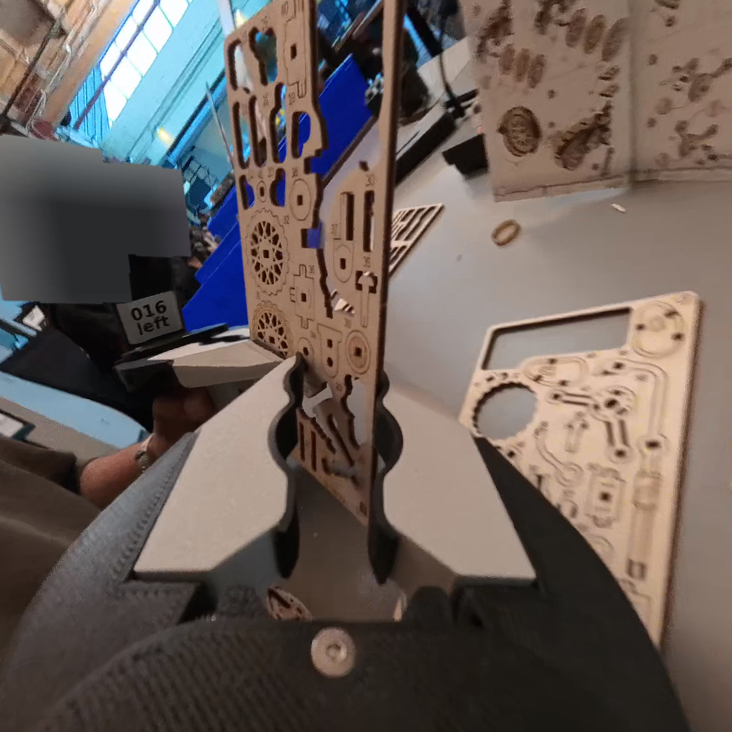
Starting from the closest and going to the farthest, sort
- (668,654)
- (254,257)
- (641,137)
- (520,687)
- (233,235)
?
(520,687) → (668,654) → (254,257) → (641,137) → (233,235)

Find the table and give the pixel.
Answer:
(580, 256)

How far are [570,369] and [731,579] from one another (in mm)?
92

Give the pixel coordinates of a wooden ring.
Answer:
[505,233]

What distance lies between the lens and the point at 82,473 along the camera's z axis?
338 millimetres

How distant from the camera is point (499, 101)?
25.0 cm

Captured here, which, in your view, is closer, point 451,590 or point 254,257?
point 451,590

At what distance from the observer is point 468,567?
6.3cm

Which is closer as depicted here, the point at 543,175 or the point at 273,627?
the point at 273,627

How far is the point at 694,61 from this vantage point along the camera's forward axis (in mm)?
177

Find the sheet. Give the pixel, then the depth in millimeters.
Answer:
[311, 215], 129 millimeters

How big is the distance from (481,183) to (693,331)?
0.788ft

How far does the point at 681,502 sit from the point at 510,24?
0.244 meters

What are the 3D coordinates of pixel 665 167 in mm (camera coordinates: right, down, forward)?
(147, -97, 208)

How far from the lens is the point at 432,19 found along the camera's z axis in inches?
107.85

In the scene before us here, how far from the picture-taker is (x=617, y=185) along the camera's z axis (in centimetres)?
22.9

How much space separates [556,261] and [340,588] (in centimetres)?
22.1

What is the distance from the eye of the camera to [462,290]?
0.277 metres

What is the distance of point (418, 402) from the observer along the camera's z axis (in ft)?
0.350

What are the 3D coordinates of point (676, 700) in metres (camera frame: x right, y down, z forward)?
(0.040, 0.044, 0.050)
